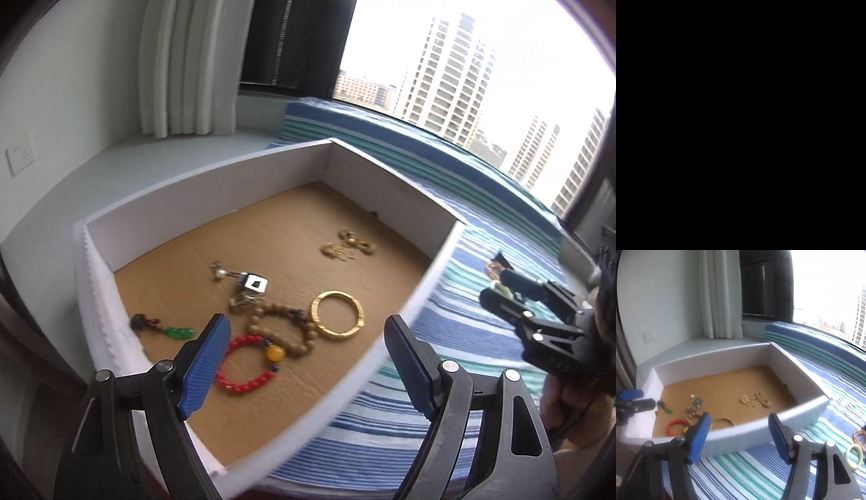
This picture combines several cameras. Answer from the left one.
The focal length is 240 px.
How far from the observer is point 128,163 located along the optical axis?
461mm

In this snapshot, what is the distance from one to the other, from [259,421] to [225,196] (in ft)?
1.001

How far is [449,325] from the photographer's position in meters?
0.307

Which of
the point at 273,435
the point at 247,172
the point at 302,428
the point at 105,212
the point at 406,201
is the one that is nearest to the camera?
the point at 302,428

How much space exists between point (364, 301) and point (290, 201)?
0.229 meters

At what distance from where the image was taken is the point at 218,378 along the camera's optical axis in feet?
0.675

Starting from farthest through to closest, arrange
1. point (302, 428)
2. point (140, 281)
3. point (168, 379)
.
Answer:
1. point (140, 281)
2. point (302, 428)
3. point (168, 379)

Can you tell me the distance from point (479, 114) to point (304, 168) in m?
0.739

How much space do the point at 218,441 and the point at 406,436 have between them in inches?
7.79

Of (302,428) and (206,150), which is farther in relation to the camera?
(206,150)

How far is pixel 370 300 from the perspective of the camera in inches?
12.22

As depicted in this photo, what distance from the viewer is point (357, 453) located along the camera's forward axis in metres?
0.175

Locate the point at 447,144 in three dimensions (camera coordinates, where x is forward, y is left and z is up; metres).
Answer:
(0.655, -0.494, 0.385)

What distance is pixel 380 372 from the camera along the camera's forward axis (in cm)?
24.3

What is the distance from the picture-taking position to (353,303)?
299mm

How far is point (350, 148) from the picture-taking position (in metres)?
0.432

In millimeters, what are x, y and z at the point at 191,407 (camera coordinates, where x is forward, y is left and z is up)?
(63, 40, -53)

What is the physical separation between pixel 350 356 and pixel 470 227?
51.9cm

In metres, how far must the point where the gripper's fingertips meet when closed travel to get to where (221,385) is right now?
0.146

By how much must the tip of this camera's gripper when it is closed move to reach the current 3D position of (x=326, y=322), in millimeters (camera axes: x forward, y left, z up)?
(144, -25, -46)

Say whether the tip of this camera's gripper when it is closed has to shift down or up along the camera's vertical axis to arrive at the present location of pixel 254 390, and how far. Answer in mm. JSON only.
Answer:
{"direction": "down", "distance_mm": 101}

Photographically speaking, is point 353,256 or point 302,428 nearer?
point 302,428

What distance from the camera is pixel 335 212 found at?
434mm

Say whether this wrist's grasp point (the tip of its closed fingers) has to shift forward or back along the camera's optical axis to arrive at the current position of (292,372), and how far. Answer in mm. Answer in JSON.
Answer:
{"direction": "forward", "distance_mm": 97}

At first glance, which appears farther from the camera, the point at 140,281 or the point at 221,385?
the point at 140,281

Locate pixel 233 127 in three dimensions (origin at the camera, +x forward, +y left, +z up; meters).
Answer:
(0.620, 0.219, 0.386)

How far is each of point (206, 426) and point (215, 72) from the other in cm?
75.8
